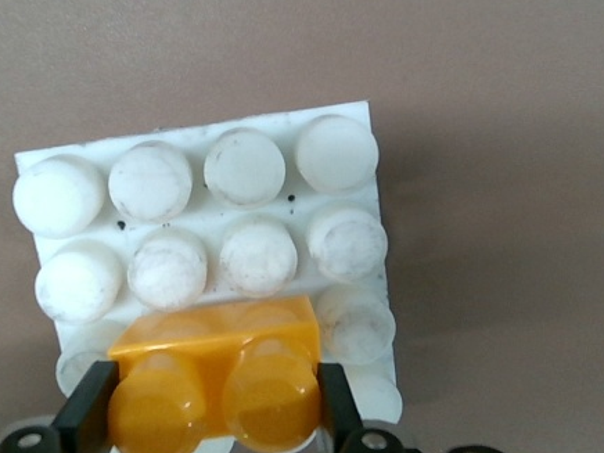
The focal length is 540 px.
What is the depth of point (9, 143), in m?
0.196
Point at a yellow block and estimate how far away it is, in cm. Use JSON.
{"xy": [216, 370], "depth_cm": 15.8}
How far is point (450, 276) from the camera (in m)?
0.215
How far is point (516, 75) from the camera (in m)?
0.201
